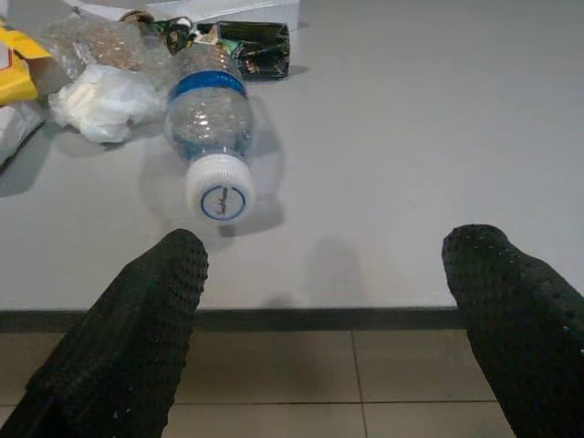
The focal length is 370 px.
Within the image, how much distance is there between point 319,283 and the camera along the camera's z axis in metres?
0.17

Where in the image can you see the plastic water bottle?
[211,114]

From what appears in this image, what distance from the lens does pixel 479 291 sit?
0.272 ft

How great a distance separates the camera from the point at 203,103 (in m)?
0.20

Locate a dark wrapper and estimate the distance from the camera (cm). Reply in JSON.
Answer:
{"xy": [251, 41], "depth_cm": 31.4}

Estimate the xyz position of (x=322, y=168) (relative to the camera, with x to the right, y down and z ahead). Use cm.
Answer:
(1.6, -3.2, 23.0)

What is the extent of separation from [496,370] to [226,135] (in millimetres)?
158

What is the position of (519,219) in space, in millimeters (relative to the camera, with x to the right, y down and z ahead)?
(119, 0, 196)

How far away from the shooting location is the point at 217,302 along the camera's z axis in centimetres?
16.1

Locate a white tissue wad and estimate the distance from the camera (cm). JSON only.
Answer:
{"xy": [101, 101], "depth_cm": 23.8}

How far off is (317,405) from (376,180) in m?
0.71

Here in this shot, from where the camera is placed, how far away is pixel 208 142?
19.1 cm

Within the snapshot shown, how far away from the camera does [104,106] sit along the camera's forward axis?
237 mm

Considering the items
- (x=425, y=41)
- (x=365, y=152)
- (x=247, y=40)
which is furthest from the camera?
(x=425, y=41)

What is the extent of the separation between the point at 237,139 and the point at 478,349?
15.2 cm

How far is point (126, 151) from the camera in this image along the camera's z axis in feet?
0.80

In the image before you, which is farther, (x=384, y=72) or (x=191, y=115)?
(x=384, y=72)

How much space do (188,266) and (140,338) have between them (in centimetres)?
2.6

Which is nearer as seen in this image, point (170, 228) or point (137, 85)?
point (170, 228)

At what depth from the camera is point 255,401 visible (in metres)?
0.80
